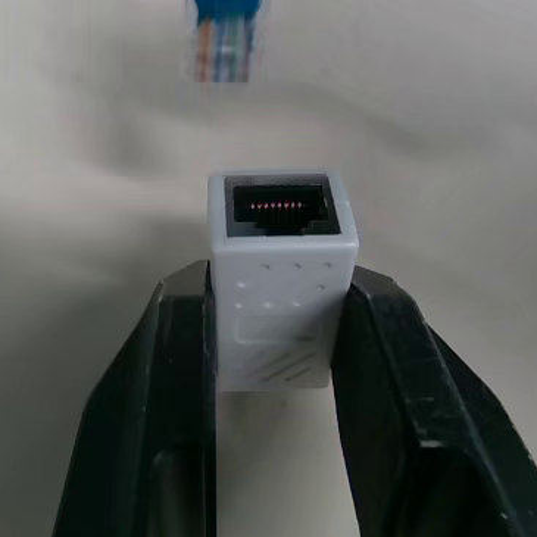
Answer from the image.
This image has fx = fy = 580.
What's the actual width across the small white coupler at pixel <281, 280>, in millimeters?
Measured across, the small white coupler at pixel <281, 280> comes to 20 millimeters.

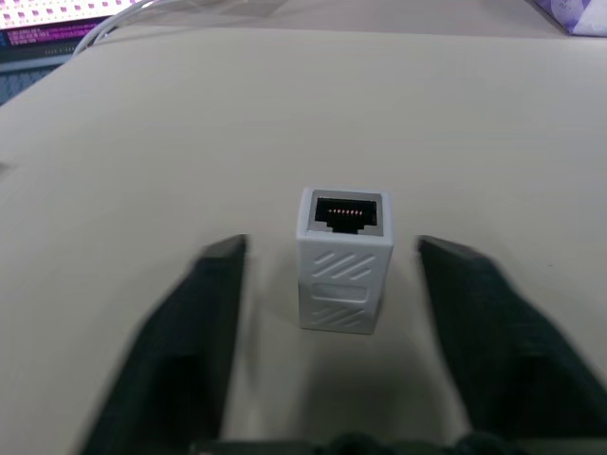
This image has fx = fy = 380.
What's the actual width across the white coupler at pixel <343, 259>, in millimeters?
Measured across, the white coupler at pixel <343, 259> comes to 21 millimeters.

